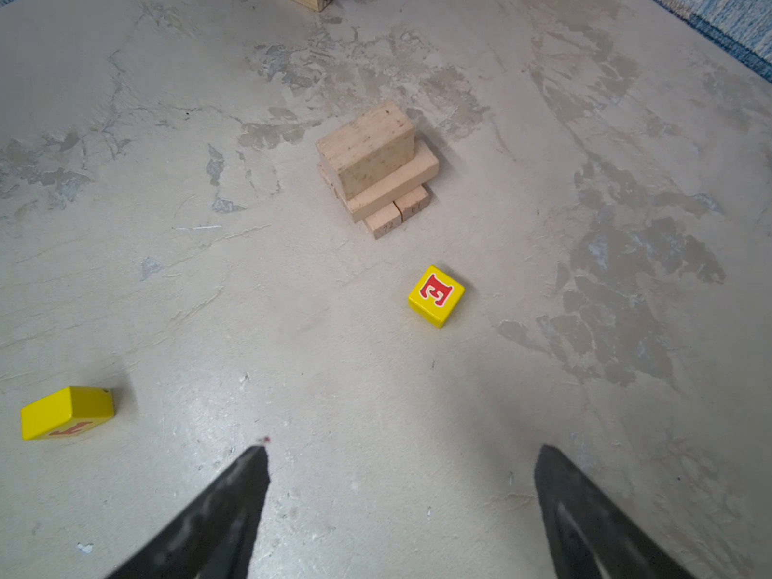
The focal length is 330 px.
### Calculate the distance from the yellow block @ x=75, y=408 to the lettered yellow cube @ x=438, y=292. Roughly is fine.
9 inches

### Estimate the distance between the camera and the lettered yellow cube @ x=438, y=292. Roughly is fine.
9 inches

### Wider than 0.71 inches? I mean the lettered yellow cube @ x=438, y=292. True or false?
True

